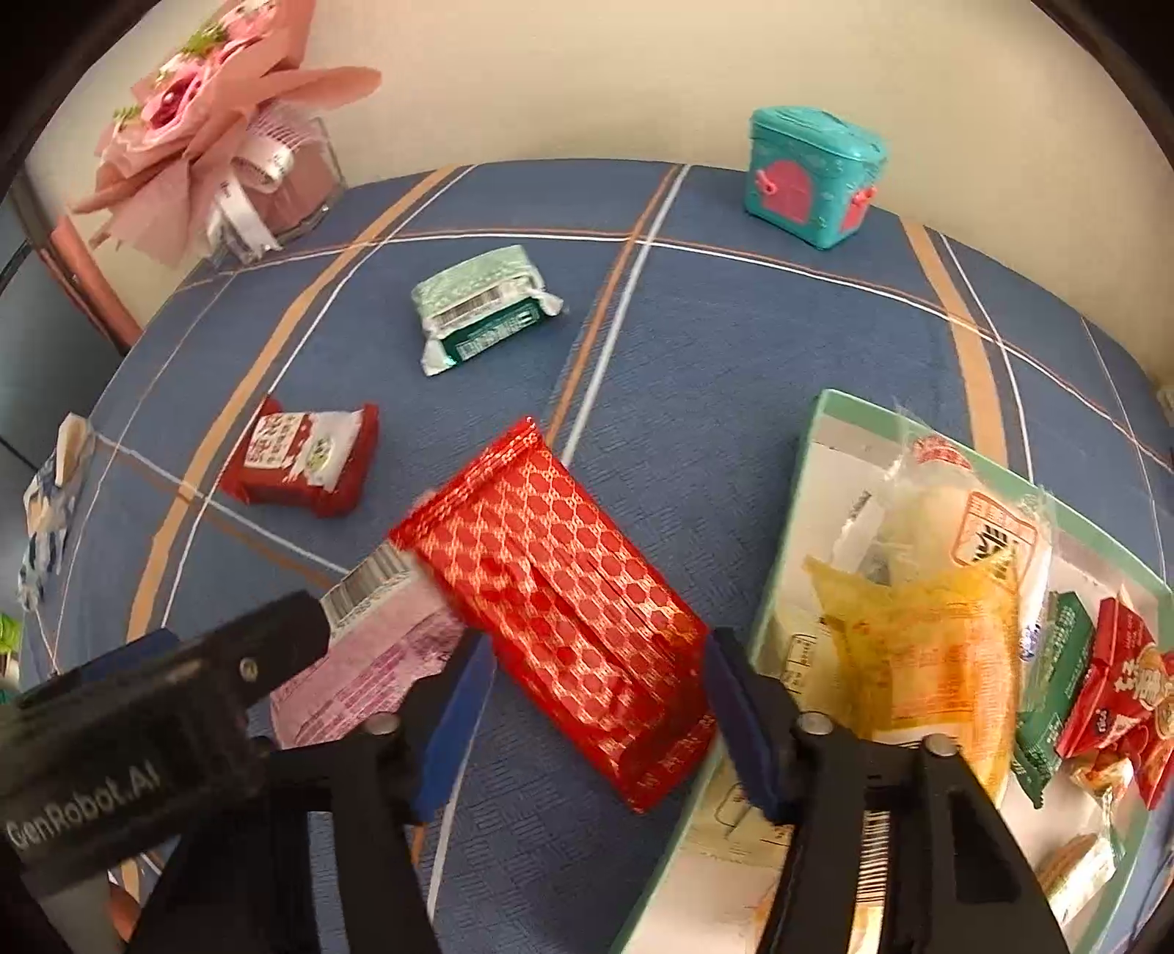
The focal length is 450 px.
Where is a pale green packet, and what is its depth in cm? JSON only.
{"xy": [470, 306], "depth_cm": 18.8}
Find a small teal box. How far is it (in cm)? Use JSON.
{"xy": [817, 166], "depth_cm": 18.2}
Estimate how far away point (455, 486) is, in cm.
13.5
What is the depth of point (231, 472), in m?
0.165
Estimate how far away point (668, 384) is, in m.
0.187
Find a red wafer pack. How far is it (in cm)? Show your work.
Pixel: (588, 627)
Edges: (513, 675), (644, 559)
Size in pixels = sqrt((644 - 513)^2 + (675 - 559)^2) = 175 px
Physical size ≈ 5.3 cm
Distance from the camera = focal length * physical size / size in pixels = 450 * 5.3 / 175 = 13.6 cm
